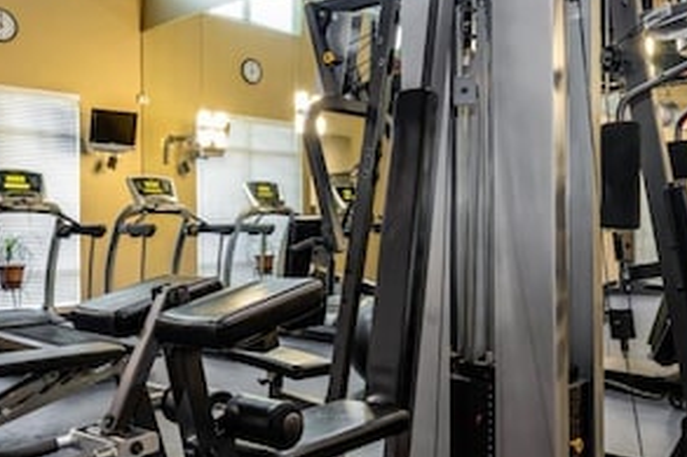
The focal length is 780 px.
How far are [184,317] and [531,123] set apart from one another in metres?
1.49

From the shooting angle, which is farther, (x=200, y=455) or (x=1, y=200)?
(x=1, y=200)

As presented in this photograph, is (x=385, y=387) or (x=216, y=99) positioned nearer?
(x=385, y=387)

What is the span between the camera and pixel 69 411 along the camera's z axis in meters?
4.77

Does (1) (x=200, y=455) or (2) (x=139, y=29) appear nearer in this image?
(1) (x=200, y=455)

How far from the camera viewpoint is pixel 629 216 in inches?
98.6

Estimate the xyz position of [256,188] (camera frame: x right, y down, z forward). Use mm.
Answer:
(-802, -347, 7311)

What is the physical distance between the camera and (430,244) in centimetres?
254

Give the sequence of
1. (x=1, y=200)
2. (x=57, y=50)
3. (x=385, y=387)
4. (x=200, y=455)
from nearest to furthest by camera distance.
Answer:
(x=200, y=455), (x=385, y=387), (x=1, y=200), (x=57, y=50)

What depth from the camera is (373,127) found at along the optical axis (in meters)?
2.73

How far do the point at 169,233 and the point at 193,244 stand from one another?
1.16ft

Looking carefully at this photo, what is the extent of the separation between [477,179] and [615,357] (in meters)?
1.21

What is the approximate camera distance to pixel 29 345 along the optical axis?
484 cm

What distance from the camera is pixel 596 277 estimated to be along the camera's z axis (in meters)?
2.78

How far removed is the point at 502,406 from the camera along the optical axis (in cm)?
260

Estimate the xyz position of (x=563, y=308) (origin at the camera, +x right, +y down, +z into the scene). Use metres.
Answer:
(0.73, 0.27, 2.56)

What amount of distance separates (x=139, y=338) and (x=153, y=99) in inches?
315

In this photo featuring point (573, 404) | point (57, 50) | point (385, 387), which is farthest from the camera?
point (57, 50)

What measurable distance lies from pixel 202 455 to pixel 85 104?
7.93 m

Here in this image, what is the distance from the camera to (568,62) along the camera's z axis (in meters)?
2.84

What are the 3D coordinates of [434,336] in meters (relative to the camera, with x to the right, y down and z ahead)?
(0.32, 0.38, 2.69)

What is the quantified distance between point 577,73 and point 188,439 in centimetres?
192

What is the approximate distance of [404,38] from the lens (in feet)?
9.04
